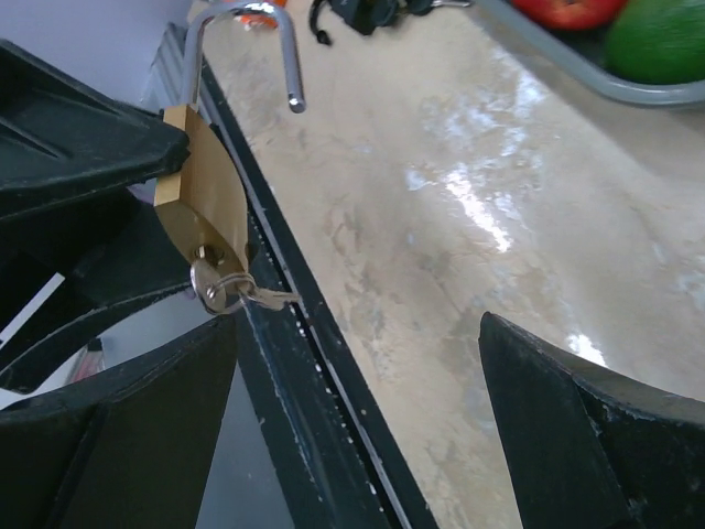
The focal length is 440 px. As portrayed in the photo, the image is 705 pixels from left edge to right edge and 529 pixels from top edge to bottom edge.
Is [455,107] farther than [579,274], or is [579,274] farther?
[455,107]

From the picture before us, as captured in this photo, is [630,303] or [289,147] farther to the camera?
[289,147]

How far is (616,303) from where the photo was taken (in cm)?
24.2

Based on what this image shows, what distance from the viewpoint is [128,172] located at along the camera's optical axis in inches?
5.01

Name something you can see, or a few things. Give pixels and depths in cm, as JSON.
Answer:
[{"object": "padlock", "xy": [204, 203], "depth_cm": 13.6}]

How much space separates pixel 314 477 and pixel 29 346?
28.4 cm

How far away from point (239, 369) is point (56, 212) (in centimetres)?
33.8

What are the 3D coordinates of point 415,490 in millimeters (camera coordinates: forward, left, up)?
(328, -42, -167)

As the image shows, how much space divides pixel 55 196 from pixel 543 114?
269 millimetres

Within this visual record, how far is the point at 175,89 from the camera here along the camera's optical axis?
675mm

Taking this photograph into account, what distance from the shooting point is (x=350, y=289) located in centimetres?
38.7

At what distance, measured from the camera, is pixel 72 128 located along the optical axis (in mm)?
137

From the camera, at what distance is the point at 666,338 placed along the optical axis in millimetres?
224

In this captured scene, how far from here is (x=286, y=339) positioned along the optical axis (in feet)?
1.44

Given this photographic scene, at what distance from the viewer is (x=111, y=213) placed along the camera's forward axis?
0.20 meters

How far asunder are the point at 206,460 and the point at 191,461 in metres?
0.01

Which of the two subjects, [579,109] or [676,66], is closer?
[676,66]

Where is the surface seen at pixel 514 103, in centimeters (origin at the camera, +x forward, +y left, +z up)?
(29.2, -10.4, 11.4)
